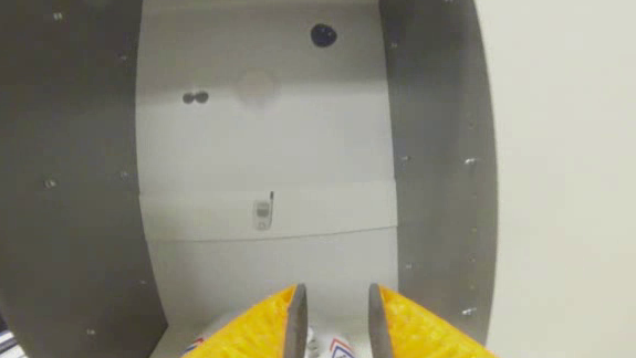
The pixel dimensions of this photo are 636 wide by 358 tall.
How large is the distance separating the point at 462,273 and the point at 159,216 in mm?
363

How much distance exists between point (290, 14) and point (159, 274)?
444mm

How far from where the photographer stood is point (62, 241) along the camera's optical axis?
251 millimetres

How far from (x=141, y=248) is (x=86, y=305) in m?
0.156

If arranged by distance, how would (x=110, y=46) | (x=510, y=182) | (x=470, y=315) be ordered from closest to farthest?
(x=510, y=182) → (x=470, y=315) → (x=110, y=46)

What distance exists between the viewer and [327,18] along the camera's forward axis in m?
0.457

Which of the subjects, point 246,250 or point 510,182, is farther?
point 246,250

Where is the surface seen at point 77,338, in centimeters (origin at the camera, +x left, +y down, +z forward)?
(21.2, 16.7, 23.5)

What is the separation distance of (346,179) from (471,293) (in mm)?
243

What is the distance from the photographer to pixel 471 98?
0.251 metres

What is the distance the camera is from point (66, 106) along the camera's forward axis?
26.6cm

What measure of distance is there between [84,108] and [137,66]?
0.507ft

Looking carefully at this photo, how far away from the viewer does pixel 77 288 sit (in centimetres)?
26.0

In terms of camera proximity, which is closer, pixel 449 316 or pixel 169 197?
pixel 449 316

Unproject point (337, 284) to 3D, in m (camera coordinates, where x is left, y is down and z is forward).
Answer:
(-0.025, 0.166, 0.478)

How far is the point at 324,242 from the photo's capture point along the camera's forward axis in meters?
0.470

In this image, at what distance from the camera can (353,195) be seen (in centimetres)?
46.9

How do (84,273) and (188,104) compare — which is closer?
(84,273)

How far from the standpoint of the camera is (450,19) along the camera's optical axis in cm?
26.2

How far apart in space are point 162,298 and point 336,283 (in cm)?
24.6

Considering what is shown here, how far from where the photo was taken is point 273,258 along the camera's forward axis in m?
0.463

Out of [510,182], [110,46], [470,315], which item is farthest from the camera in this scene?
[110,46]

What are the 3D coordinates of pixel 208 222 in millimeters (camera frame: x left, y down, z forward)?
(140, 66, 447)
